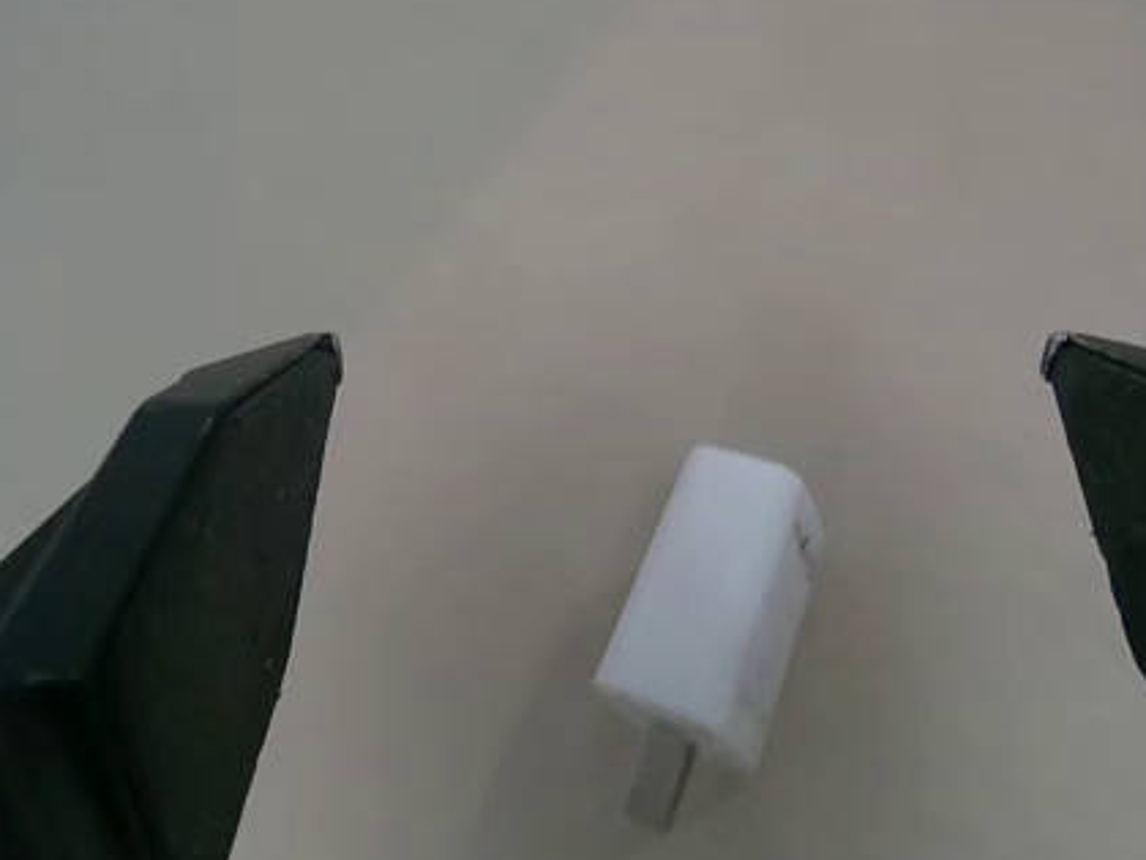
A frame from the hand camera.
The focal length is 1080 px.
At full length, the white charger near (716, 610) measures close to 3 in.
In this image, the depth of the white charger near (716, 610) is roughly 7 in.
